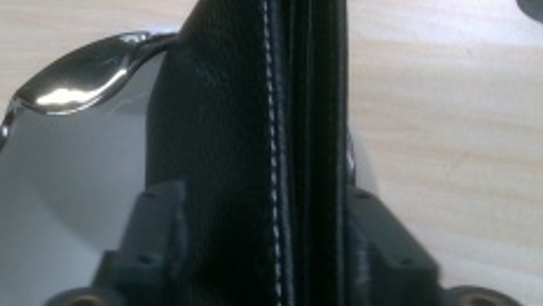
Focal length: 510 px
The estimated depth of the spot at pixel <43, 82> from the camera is 148 millimetres.
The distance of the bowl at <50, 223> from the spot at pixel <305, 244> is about 144 millimetres.
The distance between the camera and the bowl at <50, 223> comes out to 190 millimetres.
